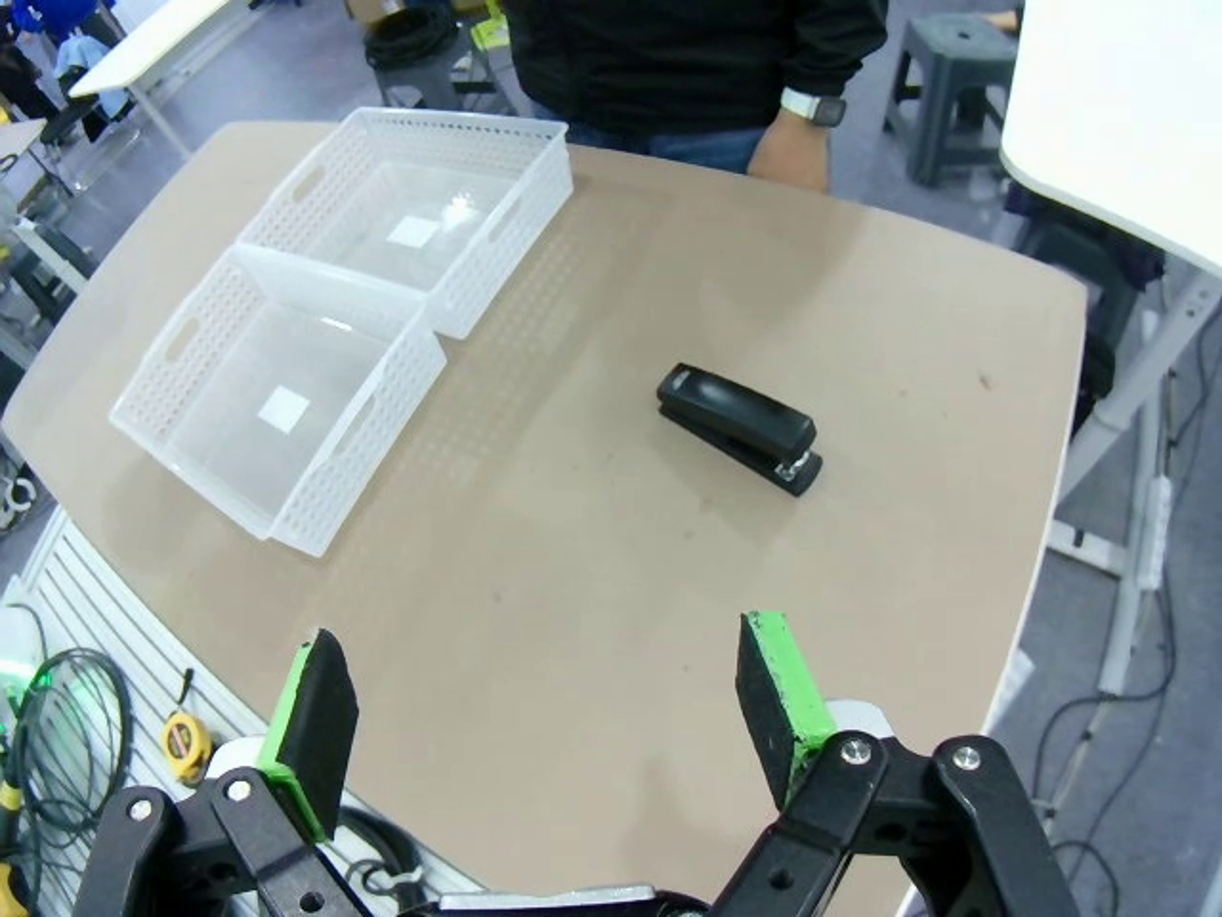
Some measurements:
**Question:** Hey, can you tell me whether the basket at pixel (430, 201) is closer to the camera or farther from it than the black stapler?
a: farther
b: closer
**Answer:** a

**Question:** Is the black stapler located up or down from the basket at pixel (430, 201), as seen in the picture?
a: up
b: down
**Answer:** b

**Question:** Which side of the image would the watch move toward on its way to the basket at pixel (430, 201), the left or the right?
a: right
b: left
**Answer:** b

